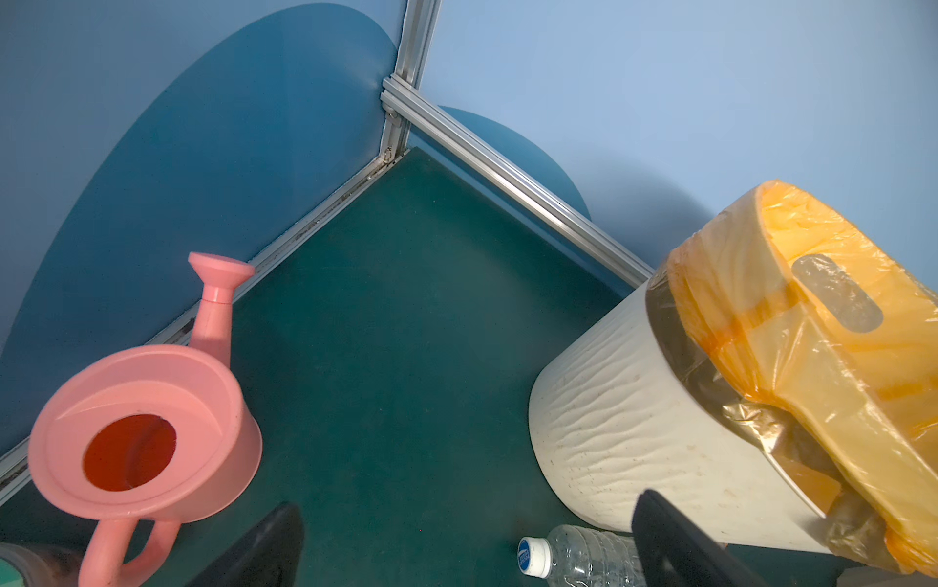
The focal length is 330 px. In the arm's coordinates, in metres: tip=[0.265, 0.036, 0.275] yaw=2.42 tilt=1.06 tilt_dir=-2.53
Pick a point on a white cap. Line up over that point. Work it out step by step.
White cap: pixel (532, 547)
Spot straight below the gripper: (346, 530)
Offset right in the image ≈ 0.173 m
Offset up in the image ≈ -0.015 m
Image right, in the arm's axes = (cos(yaw), sin(yaw)) = (cos(2.42), sin(2.42)) = (-0.751, 0.661)
Image up, in the arm's axes = (-sin(yaw), cos(yaw)) = (-0.661, -0.751)
Move = offset right × image right + offset up × image up = 0.173 × (-0.751, 0.661) + (-0.015) × (-0.661, -0.751) = (-0.120, 0.126) m
Target = tip + move = (0.265, 0.036) + (-0.120, 0.126) = (0.145, 0.162) m
Distance to move = √((-0.120)² + 0.126²) = 0.174 m
Lined up before moving (within 0.02 m)? 0.174 ≥ 0.02, so no
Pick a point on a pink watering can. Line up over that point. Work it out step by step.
Pink watering can: pixel (167, 471)
Spot straight below the gripper: (346, 530)
Offset right in the image ≈ -0.115 m
Offset up in the image ≈ 0.026 m
Image right, in the arm's axes = (cos(yaw), sin(yaw)) = (cos(2.42), sin(2.42)) = (-0.751, 0.661)
Image up, in the arm's axes = (-sin(yaw), cos(yaw)) = (-0.661, -0.751)
Move = offset right × image right + offset up × image up = -0.115 × (-0.751, 0.661) + 0.026 × (-0.661, -0.751) = (0.069, -0.096) m
Target = tip + move = (0.265, 0.036) + (0.069, -0.096) = (0.334, -0.060) m
Distance to move = √(0.069² + (-0.096)²) = 0.118 m
Lined up before moving (within 0.02 m)? 0.118 ≥ 0.02, so no
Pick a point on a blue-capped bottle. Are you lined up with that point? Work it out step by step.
Blue-capped bottle: pixel (581, 557)
Spot straight below the gripper: (346, 530)
Offset right in the image ≈ 0.219 m
Offset up in the image ≈ -0.023 m
Image right, in the arm's axes = (cos(yaw), sin(yaw)) = (cos(2.42), sin(2.42)) = (-0.751, 0.661)
Image up, in the arm's axes = (-sin(yaw), cos(yaw)) = (-0.661, -0.751)
Move = offset right × image right + offset up × image up = 0.219 × (-0.751, 0.661) + (-0.023) × (-0.661, -0.751) = (-0.149, 0.162) m
Target = tip + move = (0.265, 0.036) + (-0.149, 0.162) = (0.116, 0.198) m
Distance to move = √((-0.149)² + 0.162²) = 0.220 m
Lined up (within 0.02 m)? 0.220 ≥ 0.02, so no
